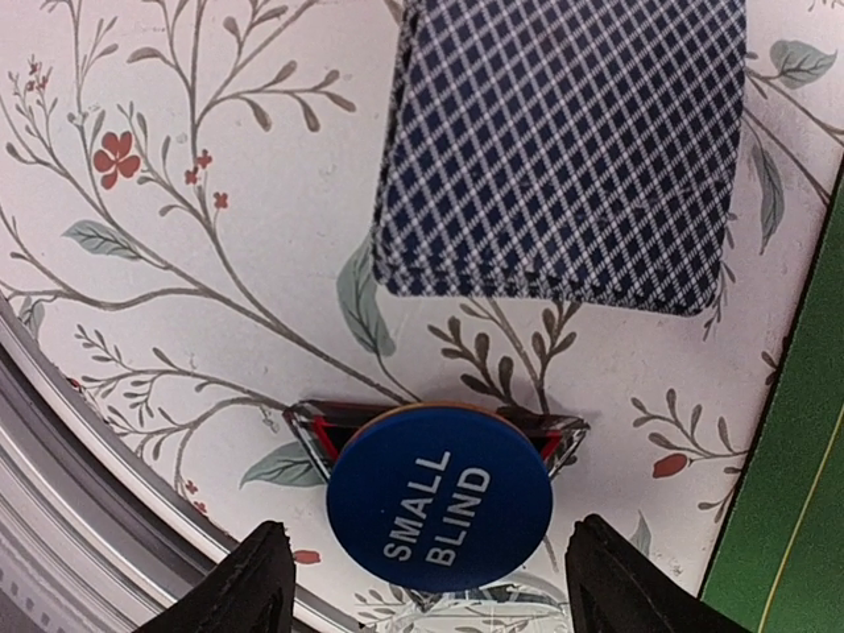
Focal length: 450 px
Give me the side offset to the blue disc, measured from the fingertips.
right: 0.2cm
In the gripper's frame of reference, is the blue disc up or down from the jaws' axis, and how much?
up: 1.6cm
